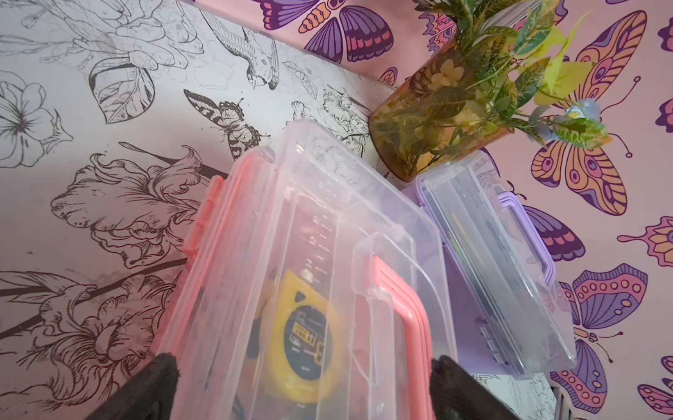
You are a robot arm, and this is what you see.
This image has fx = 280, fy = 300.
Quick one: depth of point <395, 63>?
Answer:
Roughly 640 mm
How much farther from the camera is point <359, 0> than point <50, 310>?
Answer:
Roughly 316 mm
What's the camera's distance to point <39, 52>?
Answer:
Roughly 173 mm
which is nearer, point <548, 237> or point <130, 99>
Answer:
Point <130, 99>
